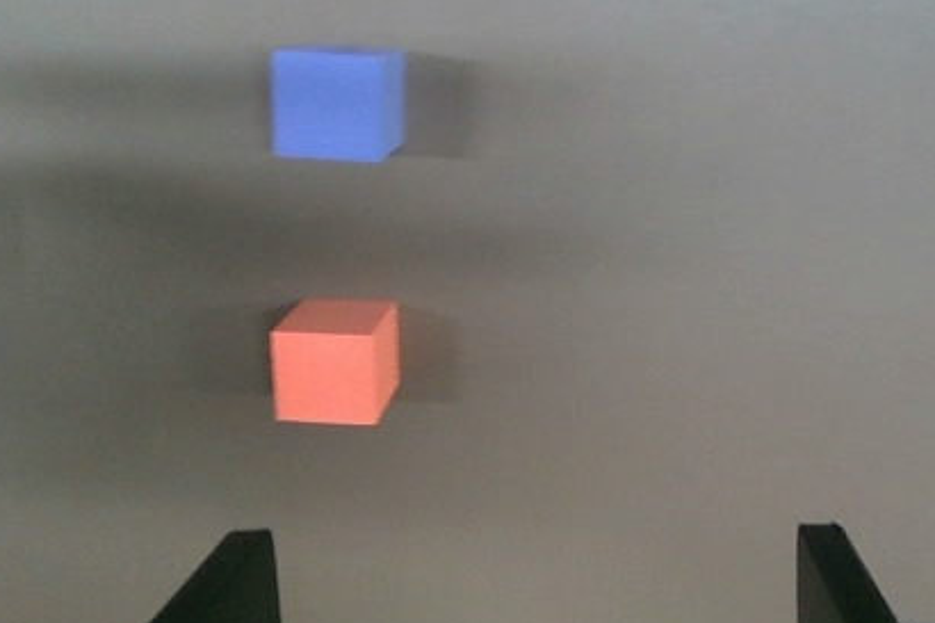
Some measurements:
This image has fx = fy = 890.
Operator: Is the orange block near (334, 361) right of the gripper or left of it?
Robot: Left, no doubt.
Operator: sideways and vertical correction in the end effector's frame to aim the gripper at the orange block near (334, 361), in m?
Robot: It's 0.145 m to the left and 0.069 m down.
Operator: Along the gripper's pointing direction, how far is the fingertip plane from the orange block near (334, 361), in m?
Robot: 0.366 m more.
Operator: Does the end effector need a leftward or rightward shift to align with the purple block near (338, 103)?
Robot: I'd say left.
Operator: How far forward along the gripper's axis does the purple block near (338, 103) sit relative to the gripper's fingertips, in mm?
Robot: About 339 mm, forward only.
